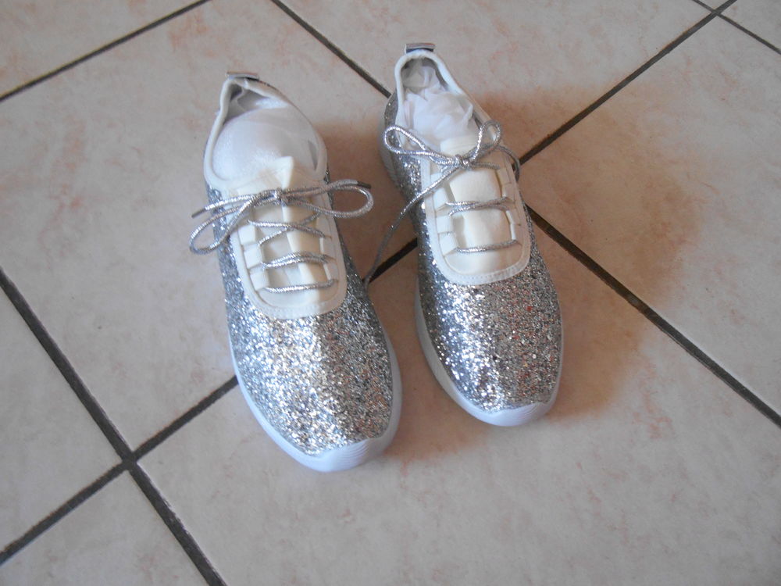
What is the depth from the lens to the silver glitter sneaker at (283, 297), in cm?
38.1
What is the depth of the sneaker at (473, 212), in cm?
40.3
